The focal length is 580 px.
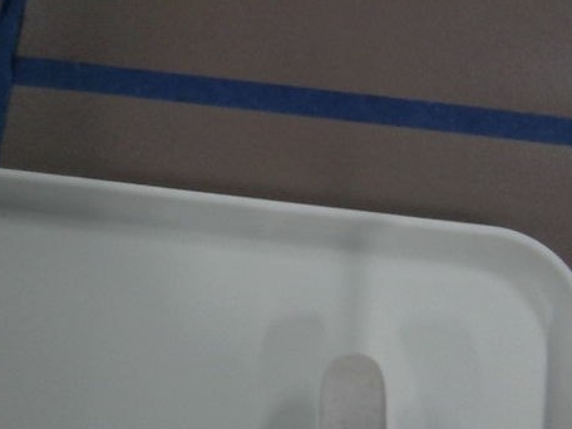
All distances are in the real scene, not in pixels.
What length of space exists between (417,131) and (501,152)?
2.9cm

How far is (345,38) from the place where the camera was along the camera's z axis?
20.4 centimetres

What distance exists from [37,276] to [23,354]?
0.97 inches

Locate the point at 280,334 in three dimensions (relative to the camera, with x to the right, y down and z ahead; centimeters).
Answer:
(-0.2, 3.8, 18.4)

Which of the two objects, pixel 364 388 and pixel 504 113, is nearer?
pixel 364 388

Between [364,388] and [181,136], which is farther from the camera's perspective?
[181,136]

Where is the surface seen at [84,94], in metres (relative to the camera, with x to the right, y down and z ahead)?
(-0.067, -0.040, 0.202)

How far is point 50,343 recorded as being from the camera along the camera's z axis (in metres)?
0.184

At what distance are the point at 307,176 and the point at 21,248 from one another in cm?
9.5

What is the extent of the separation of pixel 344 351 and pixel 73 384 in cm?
8.5

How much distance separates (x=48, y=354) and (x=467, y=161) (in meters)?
0.149

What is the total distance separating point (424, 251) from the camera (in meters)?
0.186

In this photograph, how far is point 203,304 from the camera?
186mm

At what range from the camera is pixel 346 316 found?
0.606ft

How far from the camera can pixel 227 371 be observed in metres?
0.182

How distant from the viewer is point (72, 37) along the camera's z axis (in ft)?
0.674

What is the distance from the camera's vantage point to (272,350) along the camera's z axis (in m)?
0.183

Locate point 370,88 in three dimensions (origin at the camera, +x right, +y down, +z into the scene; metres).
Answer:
(0.029, -0.043, 0.201)

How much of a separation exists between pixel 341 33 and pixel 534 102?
0.231ft

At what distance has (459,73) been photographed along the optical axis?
20.2 centimetres

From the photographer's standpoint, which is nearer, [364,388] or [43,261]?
[364,388]
